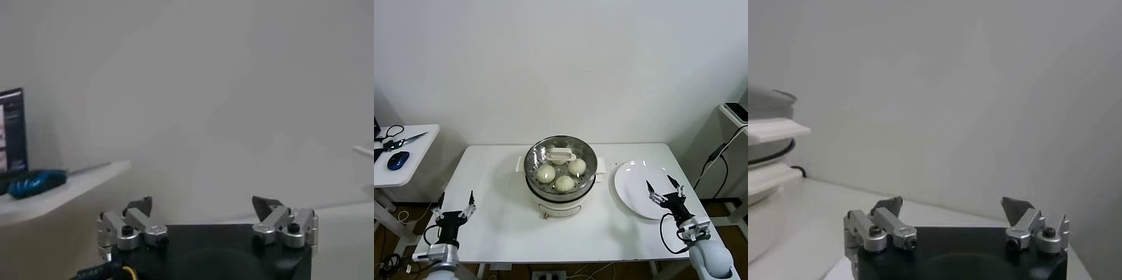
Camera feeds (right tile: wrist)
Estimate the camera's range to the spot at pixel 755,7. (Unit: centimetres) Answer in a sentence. The camera is 63.3 centimetres from the spot at pixel 755,7.
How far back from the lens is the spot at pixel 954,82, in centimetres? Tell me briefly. 56.2 centimetres from the camera.
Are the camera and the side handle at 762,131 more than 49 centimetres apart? Nope.
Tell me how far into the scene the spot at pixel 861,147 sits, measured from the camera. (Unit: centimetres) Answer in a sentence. I'd say 62.9 centimetres.
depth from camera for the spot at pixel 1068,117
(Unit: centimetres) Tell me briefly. Roughly 52.4 centimetres from the viewpoint.
